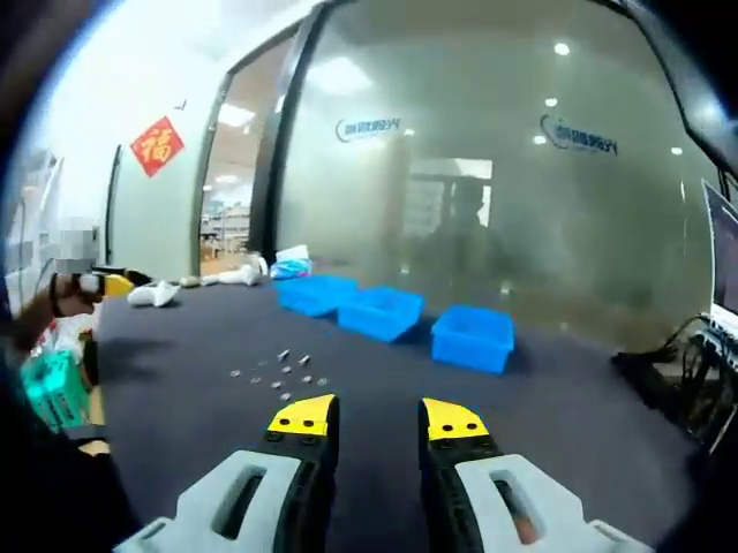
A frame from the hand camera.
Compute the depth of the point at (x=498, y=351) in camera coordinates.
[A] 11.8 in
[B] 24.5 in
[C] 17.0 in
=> [A] 11.8 in
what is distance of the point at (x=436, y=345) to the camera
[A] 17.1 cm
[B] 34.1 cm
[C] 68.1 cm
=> [B] 34.1 cm
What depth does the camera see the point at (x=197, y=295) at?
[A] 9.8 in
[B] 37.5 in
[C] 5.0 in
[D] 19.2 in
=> [D] 19.2 in
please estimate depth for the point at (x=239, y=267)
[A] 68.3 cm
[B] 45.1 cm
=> [A] 68.3 cm
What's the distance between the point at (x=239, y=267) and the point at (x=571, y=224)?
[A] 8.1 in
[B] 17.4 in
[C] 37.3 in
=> [C] 37.3 in
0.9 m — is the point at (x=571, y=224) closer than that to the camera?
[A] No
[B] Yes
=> [B] Yes
